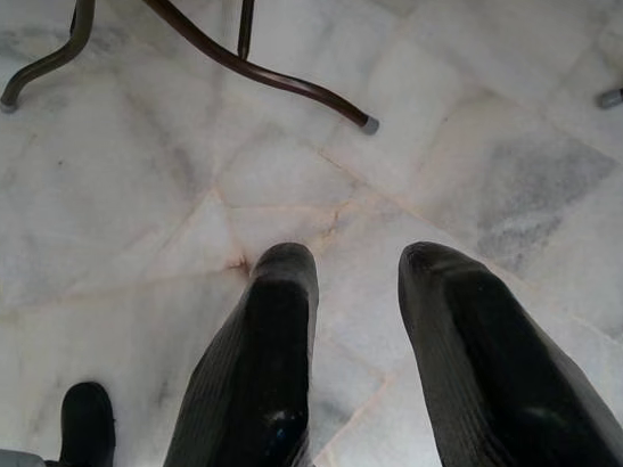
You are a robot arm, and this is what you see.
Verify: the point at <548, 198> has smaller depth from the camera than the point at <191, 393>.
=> no
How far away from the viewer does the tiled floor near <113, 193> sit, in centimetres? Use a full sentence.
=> The tiled floor near <113, 193> has a depth from the camera of 75.0 centimetres.
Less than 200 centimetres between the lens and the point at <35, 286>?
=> yes
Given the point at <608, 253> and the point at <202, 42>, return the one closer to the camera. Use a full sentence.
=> Comparing the point at <608, 253> and the point at <202, 42>, the smaller distance from the camera belongs to the point at <202, 42>.
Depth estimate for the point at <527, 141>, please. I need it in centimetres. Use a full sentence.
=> The z-distance from the camera to the point at <527, 141> is 75.8 centimetres.
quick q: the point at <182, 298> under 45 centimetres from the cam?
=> no
